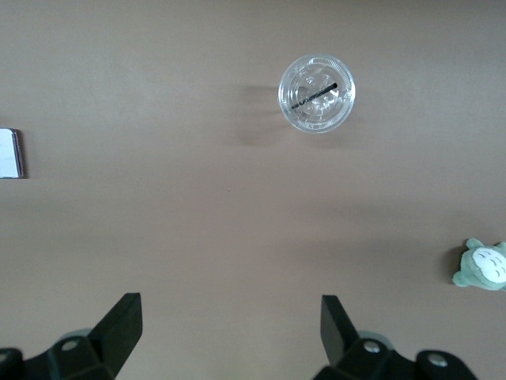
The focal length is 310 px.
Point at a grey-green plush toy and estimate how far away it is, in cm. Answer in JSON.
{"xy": [482, 271], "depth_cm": 51.9}
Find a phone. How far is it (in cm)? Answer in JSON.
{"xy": [11, 162], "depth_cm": 52.9}
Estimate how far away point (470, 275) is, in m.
0.545
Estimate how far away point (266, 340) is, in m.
0.614
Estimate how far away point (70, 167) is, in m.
0.548
